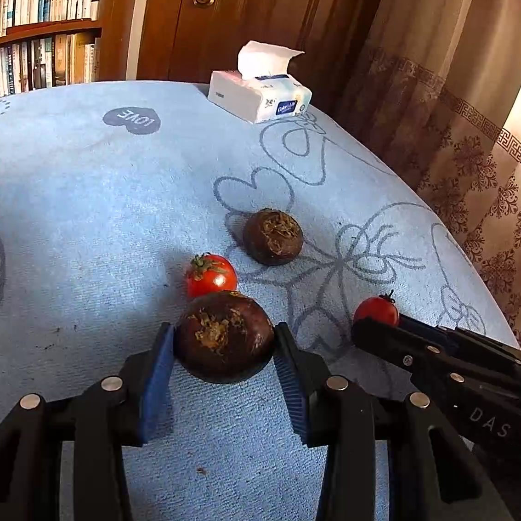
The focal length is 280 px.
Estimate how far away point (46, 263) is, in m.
0.14
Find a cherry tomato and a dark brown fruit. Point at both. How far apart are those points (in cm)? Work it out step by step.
Cherry tomato: pixel (211, 272), depth ≈ 13.8 cm
Dark brown fruit: pixel (223, 335), depth ≈ 10.9 cm
Offset across the image ≈ 2.4 cm
Depth offset = 13.8 − 10.9 = 2.9 cm
Distance = √(offset across the image² + depth offset²) = √(2.4² + 2.9²) = 3.8 cm
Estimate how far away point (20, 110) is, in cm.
25.2
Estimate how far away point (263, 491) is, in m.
0.09
